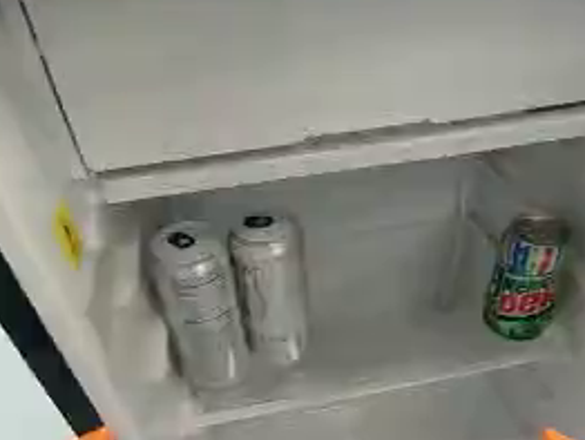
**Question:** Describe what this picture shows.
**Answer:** The picture shows the inside of a fridge, with two silver cans standing together on the left and a colourful green can on the right.

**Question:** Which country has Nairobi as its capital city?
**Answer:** Kenya

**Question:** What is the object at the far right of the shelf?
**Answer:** A green soda can

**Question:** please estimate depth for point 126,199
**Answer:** Roughly 34.1 centimeters

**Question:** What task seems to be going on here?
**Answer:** A robot or hand-held gripper seems to be reaching towards a fridge to pick up or place a drink can.

